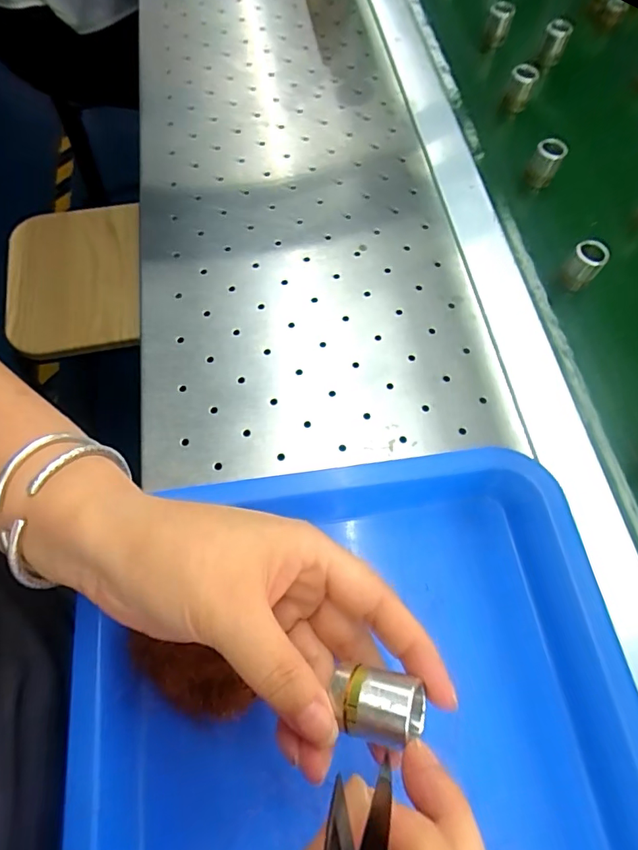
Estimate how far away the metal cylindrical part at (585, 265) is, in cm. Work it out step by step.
Edges: (602, 242), (565, 287)
True size ~ 4.4 cm
Size in the image = sqrt((602 - 565)**2 + (287 - 242)**2) = 58 px
Focal length ~ 480 px
Distance = focal length * true size / size in the image = 480 * 4.4 / 58 = 36.4 cm
